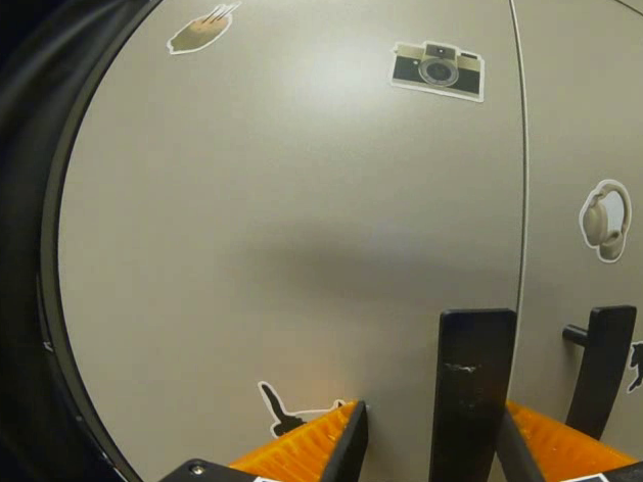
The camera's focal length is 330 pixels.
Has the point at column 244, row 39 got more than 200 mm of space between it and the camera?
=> no
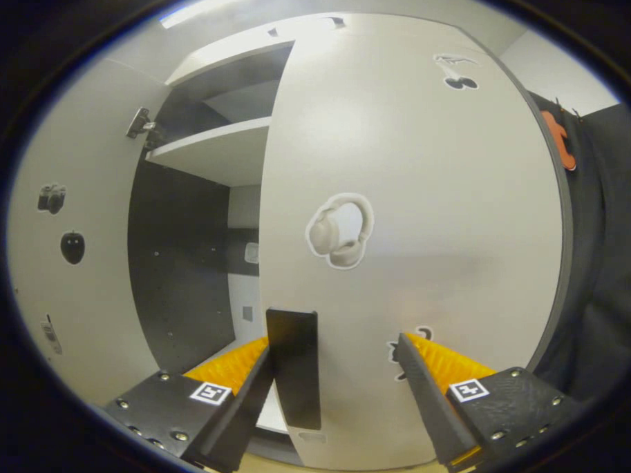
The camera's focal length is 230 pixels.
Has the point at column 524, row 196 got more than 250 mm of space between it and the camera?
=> no
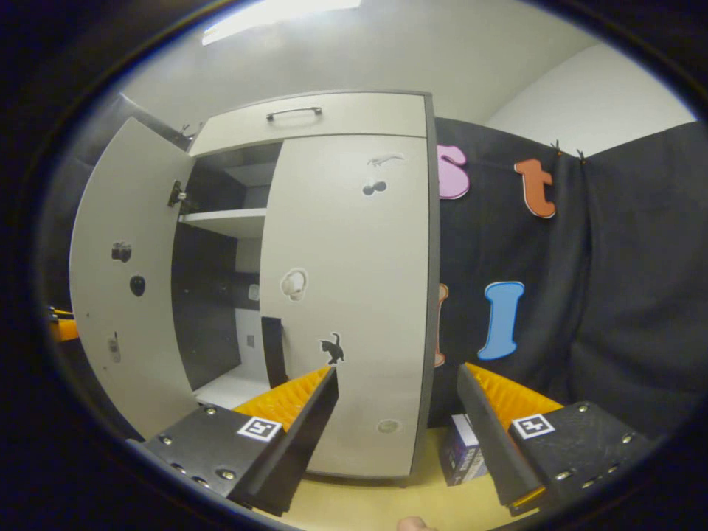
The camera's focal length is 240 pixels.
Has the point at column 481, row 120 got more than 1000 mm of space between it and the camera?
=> yes
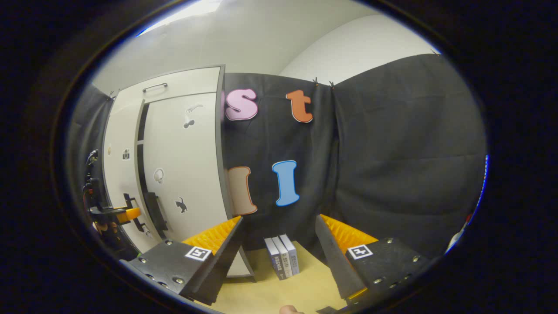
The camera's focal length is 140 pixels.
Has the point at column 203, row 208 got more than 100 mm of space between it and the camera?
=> yes
